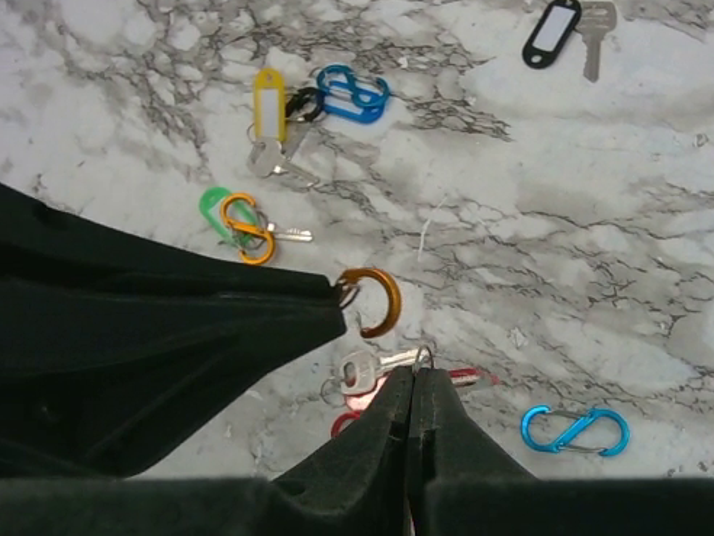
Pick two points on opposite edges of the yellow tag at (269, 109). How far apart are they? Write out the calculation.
Physical size ≈ 4.1 cm
Endpoints: (269, 68), (269, 137)
Apparent size = 137 - 68 = 69 px
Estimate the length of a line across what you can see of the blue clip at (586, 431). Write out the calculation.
Physical size ≈ 5.1 cm
Endpoints: (521, 428), (628, 434)
Apparent size = √((628 - 521)² + (434 - 428)²) = 107 px
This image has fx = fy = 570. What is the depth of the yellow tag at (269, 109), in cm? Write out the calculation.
Depth = focal length × physical size / apparent size = 570 × 4.1 / 69 = 33.9 cm
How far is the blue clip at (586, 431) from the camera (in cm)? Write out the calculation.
Depth = focal length × physical size / apparent size = 570 × 5.1 / 107 = 27.2 cm
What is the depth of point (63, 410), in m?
0.14
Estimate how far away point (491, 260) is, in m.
0.32
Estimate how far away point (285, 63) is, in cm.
38.2
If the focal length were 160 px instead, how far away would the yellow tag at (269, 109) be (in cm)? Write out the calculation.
Depth = focal length × physical size / apparent size = 160 × 4.1 / 69 = 9.5 cm
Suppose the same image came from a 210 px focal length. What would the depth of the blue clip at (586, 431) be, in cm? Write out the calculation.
Depth = focal length × physical size / apparent size = 210 × 5.1 / 107 = 10.0 cm
